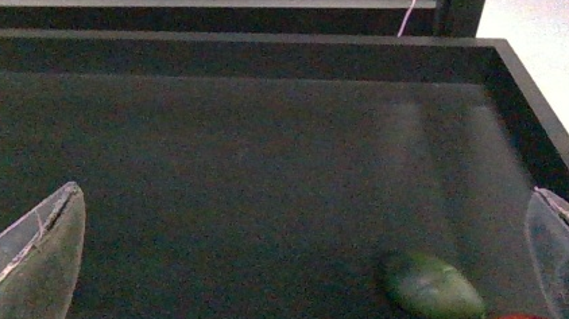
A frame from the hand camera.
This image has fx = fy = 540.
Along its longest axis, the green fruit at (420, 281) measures 10 cm.
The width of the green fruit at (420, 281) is 5 cm.
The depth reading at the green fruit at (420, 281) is 49 cm.
